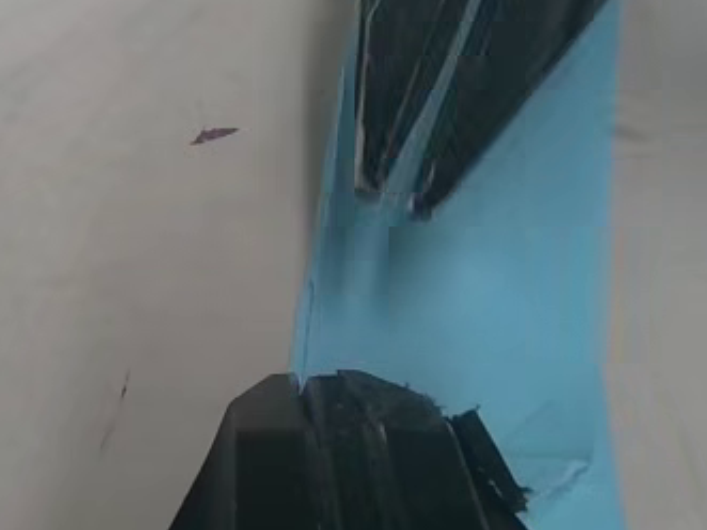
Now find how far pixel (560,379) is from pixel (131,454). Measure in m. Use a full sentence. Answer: The distance from pixel (131,454) to pixel (560,379) is 0.055 m.
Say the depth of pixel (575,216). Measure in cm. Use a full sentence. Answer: The camera sees pixel (575,216) at a depth of 12.3 cm.
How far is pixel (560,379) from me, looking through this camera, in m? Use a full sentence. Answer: From where the picture was taken, pixel (560,379) is about 0.110 m away.
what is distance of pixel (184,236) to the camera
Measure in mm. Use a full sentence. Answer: The range from the camera to pixel (184,236) is 121 mm.
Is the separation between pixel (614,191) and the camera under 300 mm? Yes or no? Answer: yes
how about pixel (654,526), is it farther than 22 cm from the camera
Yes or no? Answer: no
